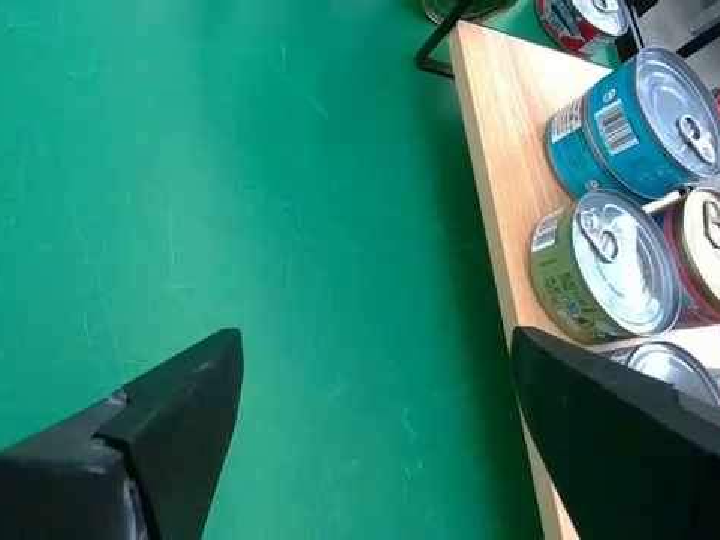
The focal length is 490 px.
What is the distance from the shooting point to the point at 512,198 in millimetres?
301

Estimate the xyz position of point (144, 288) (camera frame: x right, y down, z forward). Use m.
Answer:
(-0.102, 0.009, 0.225)

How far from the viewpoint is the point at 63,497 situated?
0.046 m

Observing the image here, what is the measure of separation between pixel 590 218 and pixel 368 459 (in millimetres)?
178

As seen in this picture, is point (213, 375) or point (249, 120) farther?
point (249, 120)

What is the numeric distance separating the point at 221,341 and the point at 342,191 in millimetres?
212

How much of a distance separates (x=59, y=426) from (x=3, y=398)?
164 mm

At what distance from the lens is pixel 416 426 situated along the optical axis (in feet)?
0.894

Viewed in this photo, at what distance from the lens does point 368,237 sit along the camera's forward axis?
29.6 cm

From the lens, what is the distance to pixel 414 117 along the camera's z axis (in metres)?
0.347

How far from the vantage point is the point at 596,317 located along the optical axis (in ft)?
0.858

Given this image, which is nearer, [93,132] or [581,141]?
[93,132]

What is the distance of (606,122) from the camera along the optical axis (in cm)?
29.1

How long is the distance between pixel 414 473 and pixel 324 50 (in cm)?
27.0

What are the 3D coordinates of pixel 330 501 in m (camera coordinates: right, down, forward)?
(-0.015, 0.112, 0.237)

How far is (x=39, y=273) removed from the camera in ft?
0.675

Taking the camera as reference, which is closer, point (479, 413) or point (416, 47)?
point (479, 413)

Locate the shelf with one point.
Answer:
[507,150]
